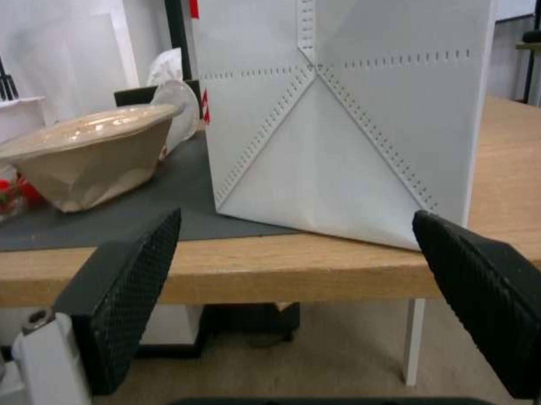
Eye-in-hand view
Which of the point at (248, 228) and the point at (446, 27) is the camera farther from?
a. the point at (248, 228)
b. the point at (446, 27)
=> a. the point at (248, 228)
Which of the point at (72, 63) and the point at (365, 195) is the camera farther from?
a. the point at (365, 195)
b. the point at (72, 63)
=> b. the point at (72, 63)
Which of the point at (386, 259) and the point at (527, 95) is the camera farther from?
a. the point at (527, 95)
b. the point at (386, 259)
=> a. the point at (527, 95)
Has the point at (229, 192) got more than 44 cm of space between it and the camera?
a. No
b. Yes
=> a. No
Distance from the point at (248, 228) to the point at (365, 195)?
a. 13.2 cm
b. 9.1 cm
=> b. 9.1 cm
